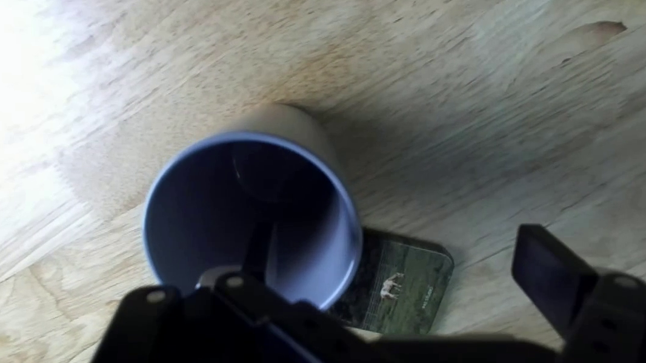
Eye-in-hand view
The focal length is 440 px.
### Depth of the spot at pixel (58, 41) from the viewer? Roughly is fine.
about 267 mm

### Please compute the straight-line distance between the spot at pixel (323, 20) and the spot at pixel (256, 0). Roughly is fine.
about 41 mm

### Let me know the depth of the spot at pixel (642, 99). Roughly is fine.
about 283 mm

### Give me the range from the camera to the spot at pixel (323, 20). Roughly is fine.
about 265 mm

### Depth of the spot at pixel (256, 0) from the viewer? Roughly is fine.
about 262 mm

### Camera distance of the spot at pixel (82, 77)? Roughly is fine.
about 273 mm

